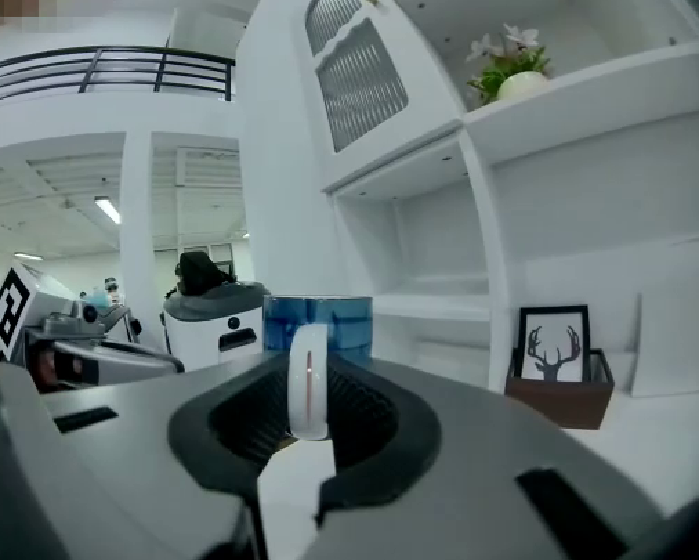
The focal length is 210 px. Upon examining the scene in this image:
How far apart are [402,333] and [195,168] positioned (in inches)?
111.28

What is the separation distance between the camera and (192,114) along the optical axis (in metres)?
1.161

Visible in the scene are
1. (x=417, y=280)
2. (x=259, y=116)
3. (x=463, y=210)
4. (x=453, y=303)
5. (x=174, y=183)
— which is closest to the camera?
(x=453, y=303)

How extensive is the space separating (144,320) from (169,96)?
1933 mm

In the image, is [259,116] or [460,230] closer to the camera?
[460,230]

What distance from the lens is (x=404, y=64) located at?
0.229m

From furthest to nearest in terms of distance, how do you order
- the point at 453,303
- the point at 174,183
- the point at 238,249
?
1. the point at 238,249
2. the point at 174,183
3. the point at 453,303

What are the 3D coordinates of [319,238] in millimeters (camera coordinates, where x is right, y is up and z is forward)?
(-129, 182, 900)

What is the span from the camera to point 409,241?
58.1 centimetres

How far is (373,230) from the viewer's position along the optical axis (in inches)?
19.78

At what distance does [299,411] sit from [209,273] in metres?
0.863

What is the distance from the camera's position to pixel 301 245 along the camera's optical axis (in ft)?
3.308

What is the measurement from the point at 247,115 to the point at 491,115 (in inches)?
74.54

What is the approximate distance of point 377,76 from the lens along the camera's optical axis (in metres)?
0.268

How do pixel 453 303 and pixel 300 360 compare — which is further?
pixel 453 303

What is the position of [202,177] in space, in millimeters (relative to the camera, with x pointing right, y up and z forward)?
(-1955, 1350, 2149)

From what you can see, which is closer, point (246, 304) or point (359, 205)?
point (359, 205)

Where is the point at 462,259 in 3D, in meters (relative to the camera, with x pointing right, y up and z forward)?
(0.277, 0.045, 0.492)

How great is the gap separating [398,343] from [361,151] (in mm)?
472

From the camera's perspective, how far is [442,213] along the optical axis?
0.499m

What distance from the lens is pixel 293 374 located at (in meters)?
0.096

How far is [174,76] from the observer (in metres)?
1.135

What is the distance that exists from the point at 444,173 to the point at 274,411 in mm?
451
